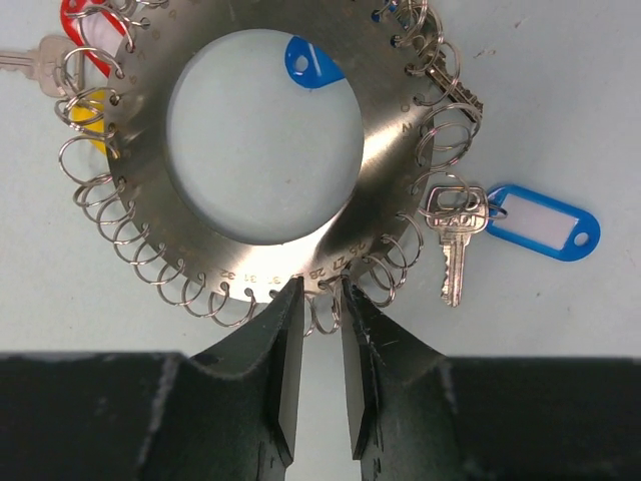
Input: Swiping the key located at (455, 229) away from the gripper: left or right, from the camera's view? Answer in JSON.
Output: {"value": "right"}
Input: Which half of the picture (left or right) would you mask so that the glossy blue oblong plastic tag located at (553, 227) disappears? Answer in JSON.
Output: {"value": "right"}
Input: If the glossy blue oblong plastic tag located at (553, 227) is going to bump into the key located at (455, 229) by moving sideways, it has to move which way in the picture, right or left? Answer in JSON.
Output: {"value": "left"}
